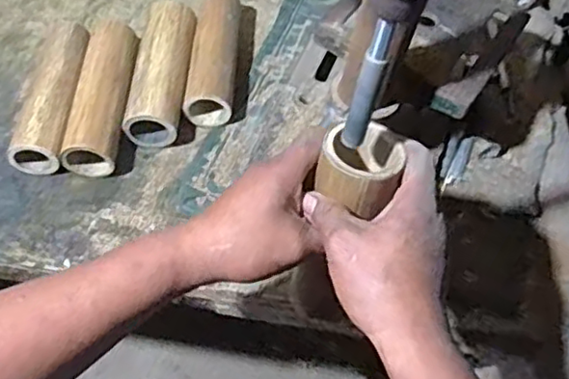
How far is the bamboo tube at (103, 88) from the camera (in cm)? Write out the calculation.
Endpoints: (114, 20), (84, 176)
Physical span ≈ 17.1 cm
Apparent span = √((114 - 84)² + (176 - 20)²) = 159 px
Focal length ≈ 650 px
Depth = focal length × physical span / apparent span = 650 × 17.1 / 159 = 69.9 cm
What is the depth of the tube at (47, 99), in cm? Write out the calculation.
Endpoints: (66, 23), (32, 175)
Physical span ≈ 16.8 cm
Apparent span = √((66 - 32)² + (175 - 23)²) = 156 px
Depth = focal length × physical span / apparent span = 650 × 16.8 / 156 = 70.0 cm
